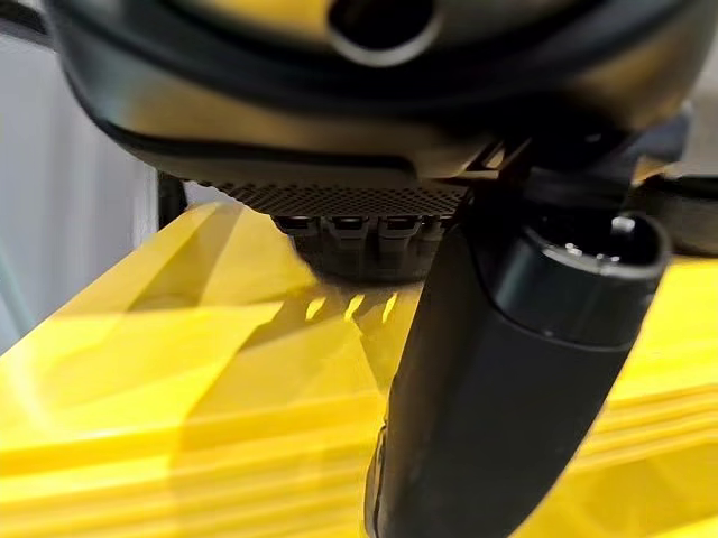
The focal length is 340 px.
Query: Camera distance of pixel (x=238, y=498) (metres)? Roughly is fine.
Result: 0.10 metres
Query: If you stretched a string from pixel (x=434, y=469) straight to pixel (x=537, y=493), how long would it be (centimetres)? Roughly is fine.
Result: 2 centimetres
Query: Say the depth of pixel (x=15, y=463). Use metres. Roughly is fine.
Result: 0.10 metres
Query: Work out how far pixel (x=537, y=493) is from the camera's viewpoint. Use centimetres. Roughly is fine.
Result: 7 centimetres
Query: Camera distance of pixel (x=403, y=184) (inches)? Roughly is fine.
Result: 3 inches
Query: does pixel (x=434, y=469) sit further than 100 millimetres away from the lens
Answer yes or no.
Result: no
